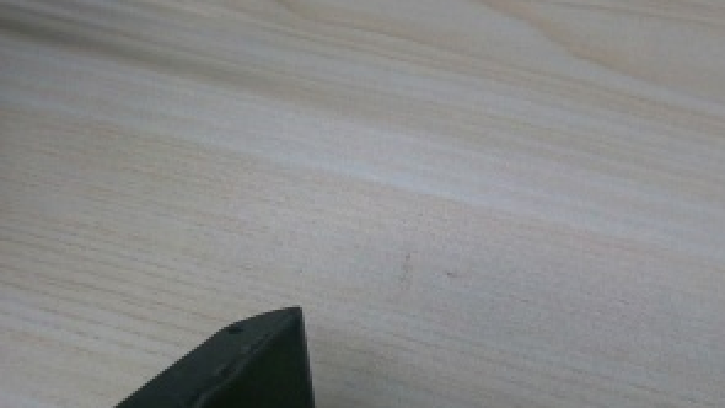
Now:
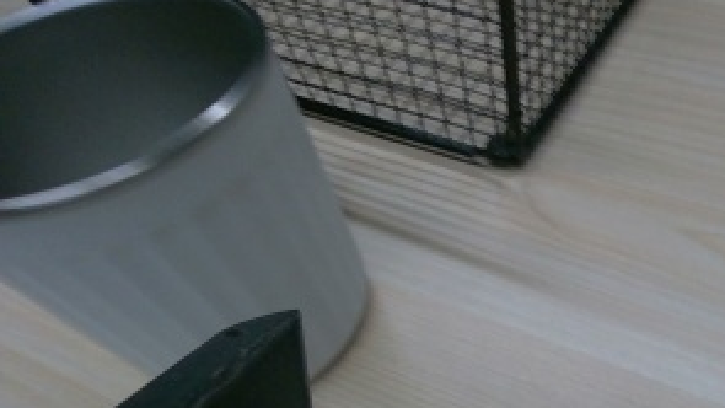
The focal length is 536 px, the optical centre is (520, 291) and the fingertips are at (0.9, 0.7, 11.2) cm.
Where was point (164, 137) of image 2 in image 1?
out of view
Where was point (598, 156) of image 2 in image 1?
out of view
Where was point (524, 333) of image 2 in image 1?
[230, 150]
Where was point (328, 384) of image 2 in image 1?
out of view
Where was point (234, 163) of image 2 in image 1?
out of view
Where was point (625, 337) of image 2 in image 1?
[381, 141]
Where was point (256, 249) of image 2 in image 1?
out of view
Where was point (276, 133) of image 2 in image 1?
out of view
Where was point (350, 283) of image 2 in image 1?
out of view
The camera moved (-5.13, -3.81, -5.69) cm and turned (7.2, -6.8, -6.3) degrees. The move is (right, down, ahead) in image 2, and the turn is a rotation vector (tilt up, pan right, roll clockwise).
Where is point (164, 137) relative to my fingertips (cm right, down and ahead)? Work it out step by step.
Match in image 1: out of view, so can't triangulate
Depth: about 16.4 cm
Right of the camera = (x - centre x) * depth / focal length = (164 - 520) * 16.4 / 536 = -10.9 cm
Down from the camera = (y - centre y) * depth / focal length = (137 - 291) * 16.4 / 536 = -4.7 cm
Offset = (right, down, depth) - fingertips = (-10.9, -4.7, 16.4) - (0.9, 0.7, 11.2) = (-11.8, -5.4, 5.2) cm
Is that point where the fingertips would close? no
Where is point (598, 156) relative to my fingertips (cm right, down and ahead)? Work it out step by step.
Match in image 1: out of view, so can't triangulate
Depth: about 24.1 cm
Right of the camera = (x - centre x) * depth / focal length = (598 - 520) * 24.1 / 536 = 3.5 cm
Down from the camera = (y - centre y) * depth / focal length = (156 - 291) * 24.1 / 536 = -6.1 cm
Offset = (right, down, depth) - fingertips = (3.5, -6.1, 24.1) - (0.9, 0.7, 11.2) = (2.6, -6.8, 12.9) cm
Is that point where the fingertips would close? no
